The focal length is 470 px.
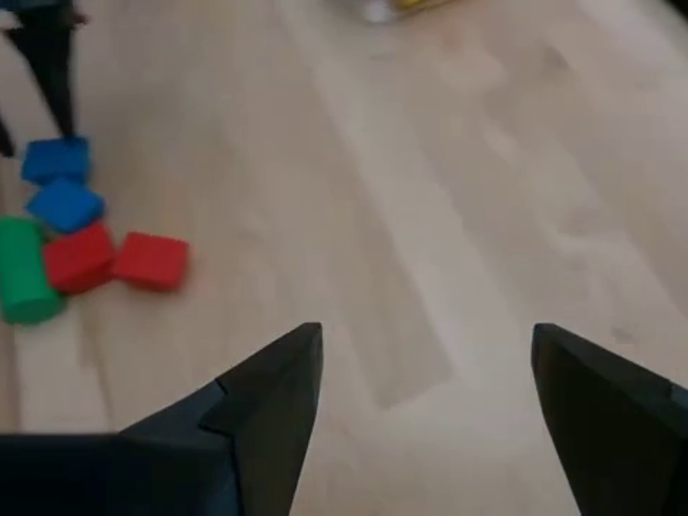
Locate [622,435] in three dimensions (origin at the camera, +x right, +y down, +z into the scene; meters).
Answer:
(0.043, 0.028, 0.068)

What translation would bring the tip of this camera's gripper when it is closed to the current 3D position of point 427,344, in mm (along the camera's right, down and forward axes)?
(28, 32, 160)

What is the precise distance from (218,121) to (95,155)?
0.091 m

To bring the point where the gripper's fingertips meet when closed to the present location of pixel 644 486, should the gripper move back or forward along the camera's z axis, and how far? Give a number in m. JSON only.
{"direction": "back", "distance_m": 0.045}

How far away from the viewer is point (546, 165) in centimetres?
30.9

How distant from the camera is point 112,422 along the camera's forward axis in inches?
10.60

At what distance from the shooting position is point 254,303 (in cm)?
29.0

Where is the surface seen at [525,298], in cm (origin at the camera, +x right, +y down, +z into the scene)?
(11.0, 2.5, 27.2)

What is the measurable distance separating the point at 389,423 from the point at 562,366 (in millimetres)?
181

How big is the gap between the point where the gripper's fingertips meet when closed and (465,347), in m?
0.167

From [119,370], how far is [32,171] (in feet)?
0.494

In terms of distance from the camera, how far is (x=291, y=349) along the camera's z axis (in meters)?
0.089

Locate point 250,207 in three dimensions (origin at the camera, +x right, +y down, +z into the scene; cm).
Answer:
(-6.2, -3.4, 32.0)

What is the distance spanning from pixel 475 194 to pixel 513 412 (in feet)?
0.462

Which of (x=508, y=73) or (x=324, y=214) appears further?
(x=508, y=73)

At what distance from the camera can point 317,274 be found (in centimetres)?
29.4

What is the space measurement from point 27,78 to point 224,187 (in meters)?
0.205

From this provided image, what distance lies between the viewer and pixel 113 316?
297mm

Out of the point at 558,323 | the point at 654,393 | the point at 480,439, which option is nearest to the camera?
the point at 654,393

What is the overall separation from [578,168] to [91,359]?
33.3 cm

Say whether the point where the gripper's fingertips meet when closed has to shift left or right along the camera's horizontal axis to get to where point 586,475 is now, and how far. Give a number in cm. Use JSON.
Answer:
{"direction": "right", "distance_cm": 2.2}

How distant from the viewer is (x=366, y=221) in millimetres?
306

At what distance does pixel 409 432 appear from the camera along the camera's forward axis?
249 mm

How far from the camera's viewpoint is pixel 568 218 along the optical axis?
29.1 centimetres

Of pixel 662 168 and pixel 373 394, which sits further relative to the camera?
pixel 662 168

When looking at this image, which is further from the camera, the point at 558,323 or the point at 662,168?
the point at 662,168

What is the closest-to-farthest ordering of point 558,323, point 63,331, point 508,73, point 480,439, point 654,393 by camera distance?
point 654,393, point 480,439, point 558,323, point 63,331, point 508,73
